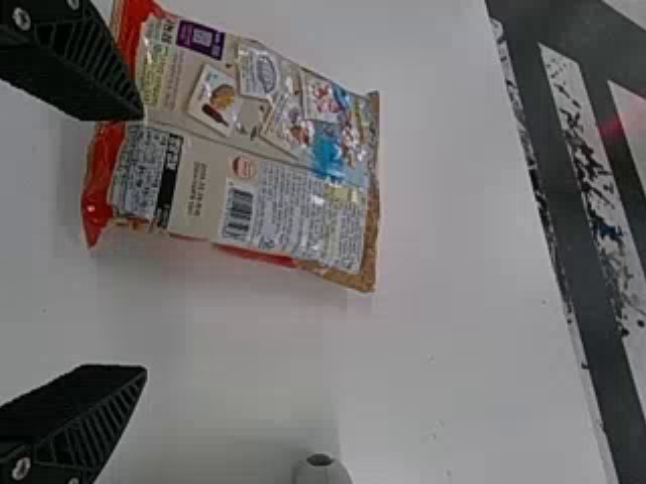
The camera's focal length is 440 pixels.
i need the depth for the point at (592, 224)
218.7 centimeters

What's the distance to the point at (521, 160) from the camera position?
55.6 centimeters

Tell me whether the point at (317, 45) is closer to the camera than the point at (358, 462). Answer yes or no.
no

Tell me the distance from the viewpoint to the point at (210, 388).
27.2 centimeters

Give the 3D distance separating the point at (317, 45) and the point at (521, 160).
29.9 centimeters

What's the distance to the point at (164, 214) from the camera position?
25.0 centimeters

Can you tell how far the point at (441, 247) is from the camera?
42.7 centimeters

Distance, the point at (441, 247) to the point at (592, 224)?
213.4 centimeters

